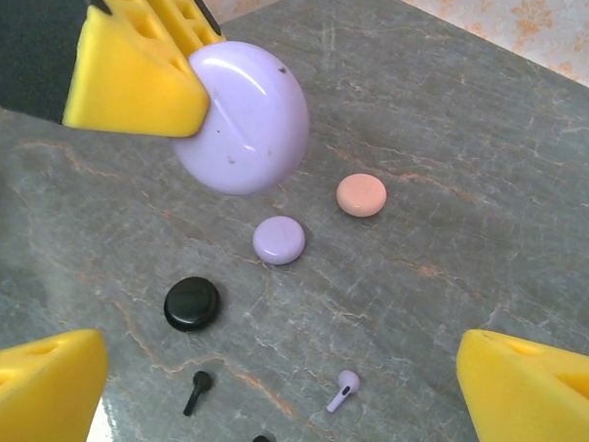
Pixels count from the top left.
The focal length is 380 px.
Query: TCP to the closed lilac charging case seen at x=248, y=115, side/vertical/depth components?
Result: Should be 1.0 centimetres to the left, 4.7 centimetres up and 4.5 centimetres forward.
